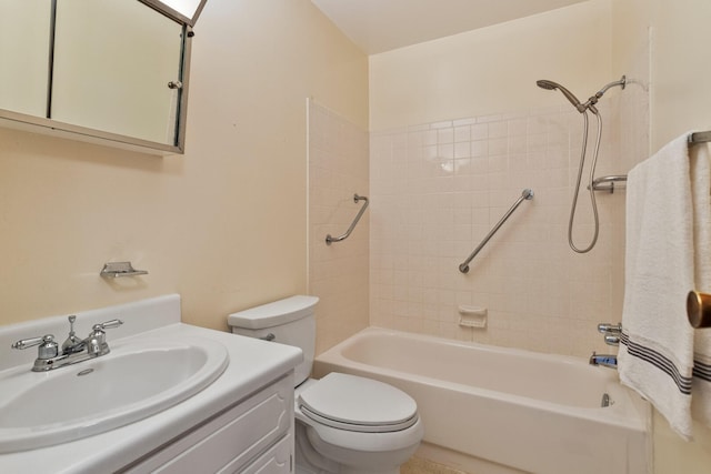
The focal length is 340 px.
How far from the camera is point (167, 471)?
599mm

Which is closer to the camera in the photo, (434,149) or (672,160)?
(672,160)

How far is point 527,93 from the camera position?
203 centimetres

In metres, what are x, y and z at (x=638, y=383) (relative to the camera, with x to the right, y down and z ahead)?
(0.70, 0.36, 0.84)

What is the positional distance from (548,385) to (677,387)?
1408mm

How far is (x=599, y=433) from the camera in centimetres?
132

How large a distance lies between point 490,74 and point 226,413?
2262 millimetres

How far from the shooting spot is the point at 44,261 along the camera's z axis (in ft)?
2.81

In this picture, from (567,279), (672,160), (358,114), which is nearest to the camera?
(672,160)

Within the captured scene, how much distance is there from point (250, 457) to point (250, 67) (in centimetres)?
143

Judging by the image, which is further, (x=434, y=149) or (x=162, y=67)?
(x=434, y=149)

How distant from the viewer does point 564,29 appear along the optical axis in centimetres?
192

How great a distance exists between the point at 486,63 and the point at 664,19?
1.16 m

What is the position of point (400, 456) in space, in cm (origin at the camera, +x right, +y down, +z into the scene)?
(17, 81, 125)

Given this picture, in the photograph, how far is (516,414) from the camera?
4.78 feet

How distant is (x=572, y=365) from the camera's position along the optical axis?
1.84 meters

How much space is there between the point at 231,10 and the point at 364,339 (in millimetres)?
1918

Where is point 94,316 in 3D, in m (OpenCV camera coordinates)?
(-0.71, 0.22, 0.92)

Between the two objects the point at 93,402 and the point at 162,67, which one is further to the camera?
the point at 162,67

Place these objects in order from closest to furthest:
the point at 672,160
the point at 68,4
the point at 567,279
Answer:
the point at 672,160 → the point at 68,4 → the point at 567,279

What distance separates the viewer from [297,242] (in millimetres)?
1767

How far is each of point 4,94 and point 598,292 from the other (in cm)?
247

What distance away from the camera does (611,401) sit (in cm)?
149
